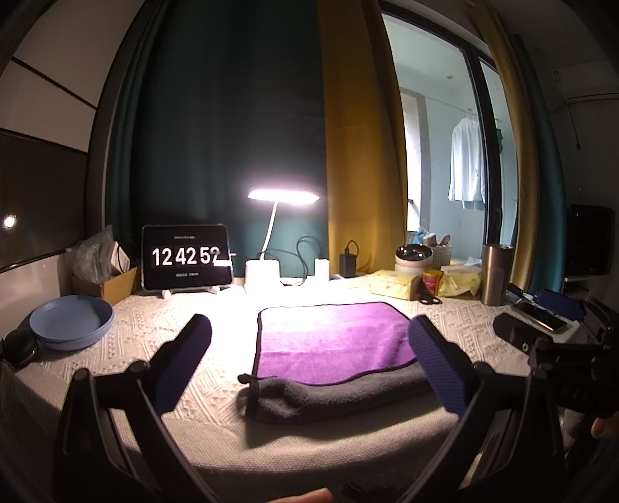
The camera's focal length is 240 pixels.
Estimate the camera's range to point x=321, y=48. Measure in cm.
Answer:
58.0 cm
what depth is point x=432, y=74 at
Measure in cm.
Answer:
201.3 cm
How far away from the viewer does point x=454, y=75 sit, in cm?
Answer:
186.1 cm
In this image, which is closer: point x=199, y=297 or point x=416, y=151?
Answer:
Point x=199, y=297
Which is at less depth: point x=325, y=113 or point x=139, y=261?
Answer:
Point x=139, y=261
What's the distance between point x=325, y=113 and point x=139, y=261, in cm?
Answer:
69.2 cm
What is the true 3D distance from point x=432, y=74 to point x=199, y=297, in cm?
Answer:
326.8 cm
